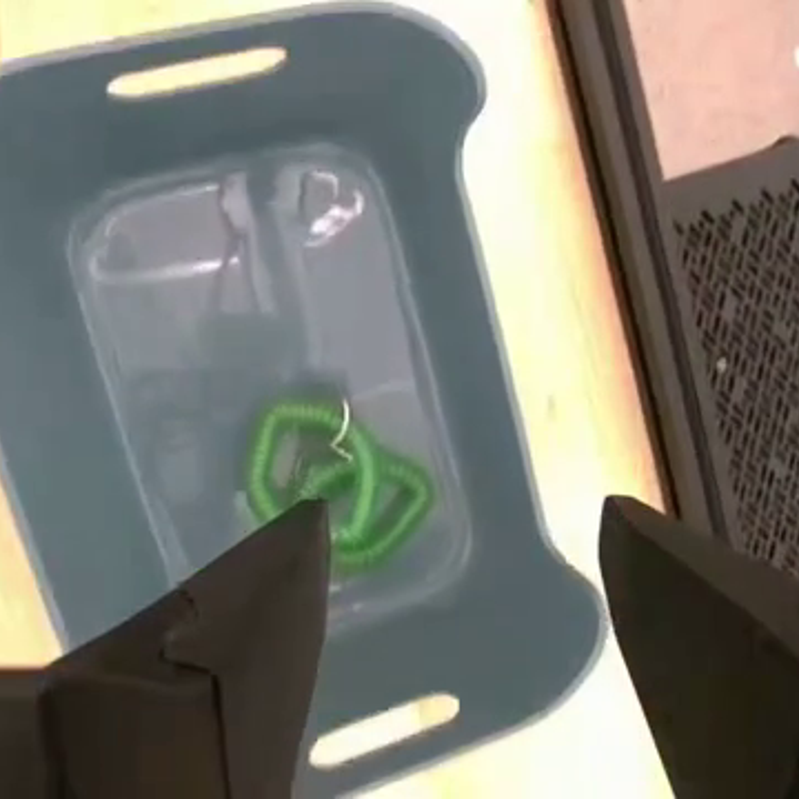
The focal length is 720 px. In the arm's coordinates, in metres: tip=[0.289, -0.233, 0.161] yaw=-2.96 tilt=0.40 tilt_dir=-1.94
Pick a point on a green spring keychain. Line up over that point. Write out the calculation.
Green spring keychain: pixel (367, 476)
Where the gripper would land: (327, 446)
Error right in the image ≈ 0.013 m
Error up in the image ≈ -0.011 m
Image right, in the arm's axes = (cos(yaw), sin(yaw)) = (cos(-2.96), sin(-2.96)) = (-0.984, -0.181)
Image up, in the arm's axes = (-sin(yaw), cos(yaw)) = (0.181, -0.984)
Move = error right × image right + error up × image up = 0.013 × (-0.984, -0.181) + (-0.011) × (0.181, -0.984) = (-0.015, 0.008) m
Goal = tip + move = (0.289, -0.233) + (-0.015, 0.008) = (0.274, -0.225) m
Length of the move = √((-0.015)² + 0.008²) = 0.017 m
Lined up before moving (within 0.02 m)? 0.017 < 0.02, so yes
